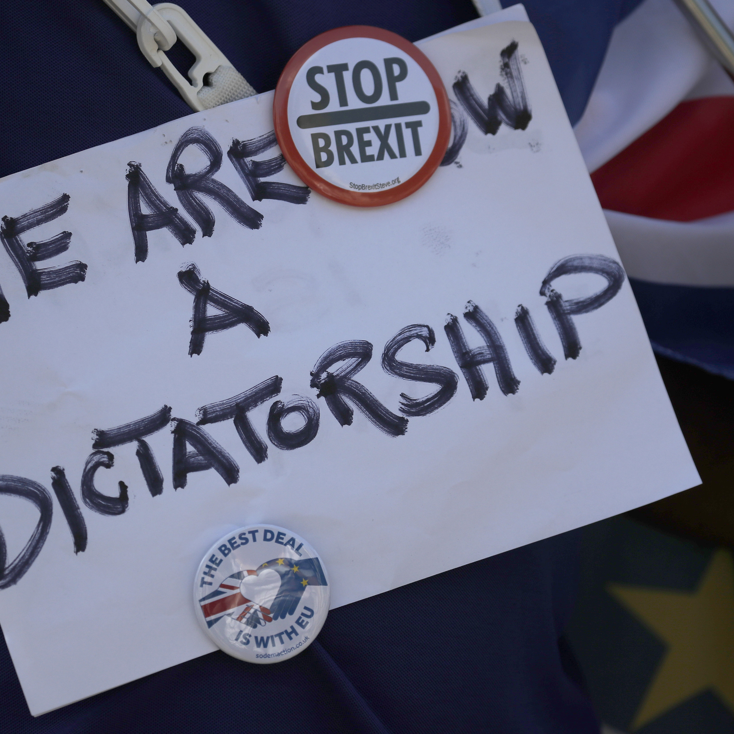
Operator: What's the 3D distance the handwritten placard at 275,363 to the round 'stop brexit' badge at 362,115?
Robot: about 11.1 cm
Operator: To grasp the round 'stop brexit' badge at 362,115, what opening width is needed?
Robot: about 7.6 cm
